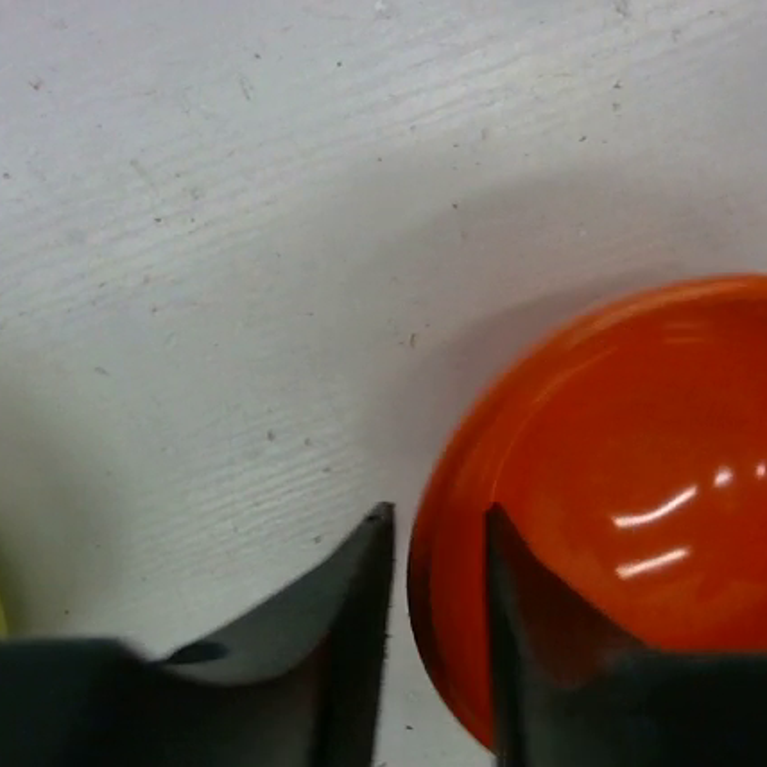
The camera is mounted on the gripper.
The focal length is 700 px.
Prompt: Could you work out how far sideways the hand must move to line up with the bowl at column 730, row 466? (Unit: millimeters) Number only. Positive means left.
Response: -66

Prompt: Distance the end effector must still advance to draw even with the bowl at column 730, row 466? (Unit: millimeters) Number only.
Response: 18

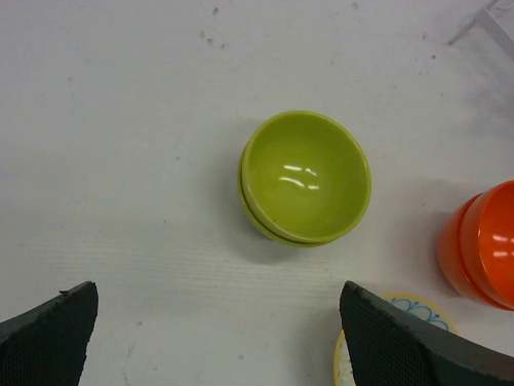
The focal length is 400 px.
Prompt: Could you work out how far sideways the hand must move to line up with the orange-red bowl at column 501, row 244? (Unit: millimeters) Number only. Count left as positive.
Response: -265

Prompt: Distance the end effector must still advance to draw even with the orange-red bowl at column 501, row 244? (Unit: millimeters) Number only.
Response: 170

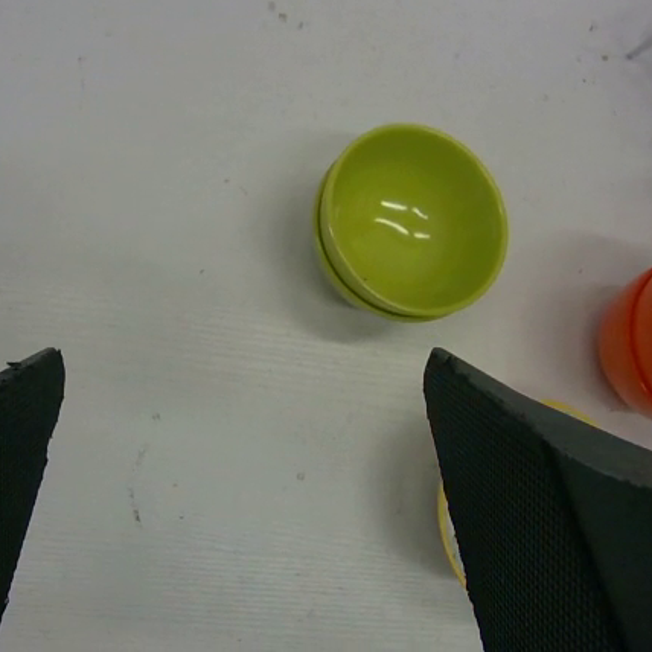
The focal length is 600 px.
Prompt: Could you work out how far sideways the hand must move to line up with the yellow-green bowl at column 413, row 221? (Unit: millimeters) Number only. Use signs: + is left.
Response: -101

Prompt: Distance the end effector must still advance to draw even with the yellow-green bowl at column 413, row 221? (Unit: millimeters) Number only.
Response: 205

